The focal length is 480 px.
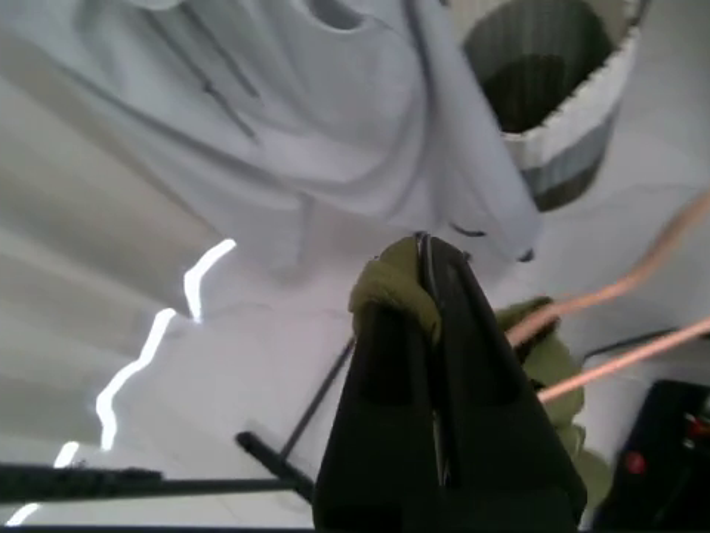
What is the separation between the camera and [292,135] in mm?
619

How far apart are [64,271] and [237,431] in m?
0.546

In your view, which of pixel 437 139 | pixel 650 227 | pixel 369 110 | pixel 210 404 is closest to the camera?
pixel 369 110

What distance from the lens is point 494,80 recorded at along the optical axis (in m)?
1.167

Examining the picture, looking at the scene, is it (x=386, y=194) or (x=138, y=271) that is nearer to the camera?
(x=386, y=194)

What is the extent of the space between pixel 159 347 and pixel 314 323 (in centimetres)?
47.0

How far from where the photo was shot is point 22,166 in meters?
0.955

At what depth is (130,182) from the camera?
1.151 meters

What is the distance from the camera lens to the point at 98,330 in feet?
4.110

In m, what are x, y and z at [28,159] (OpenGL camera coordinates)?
(-0.635, 0.210, -0.959)

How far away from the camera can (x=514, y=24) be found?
108.5 cm

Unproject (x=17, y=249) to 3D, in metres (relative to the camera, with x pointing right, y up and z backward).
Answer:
(-0.693, 0.035, -1.011)

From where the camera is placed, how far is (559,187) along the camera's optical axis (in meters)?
1.016

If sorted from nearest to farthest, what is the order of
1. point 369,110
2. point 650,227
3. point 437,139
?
1. point 369,110
2. point 437,139
3. point 650,227

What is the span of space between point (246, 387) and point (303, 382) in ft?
0.530

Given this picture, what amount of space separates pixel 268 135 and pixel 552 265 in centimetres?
75.4

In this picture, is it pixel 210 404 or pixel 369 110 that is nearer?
pixel 369 110

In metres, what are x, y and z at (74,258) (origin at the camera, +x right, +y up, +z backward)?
(-0.630, 0.018, -1.108)

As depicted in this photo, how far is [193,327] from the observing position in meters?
1.360

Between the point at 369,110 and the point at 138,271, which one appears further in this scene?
the point at 138,271

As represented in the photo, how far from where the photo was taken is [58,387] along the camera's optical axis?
1246mm

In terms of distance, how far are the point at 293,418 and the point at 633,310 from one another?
2.653 feet

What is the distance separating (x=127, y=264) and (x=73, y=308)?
15.9 cm
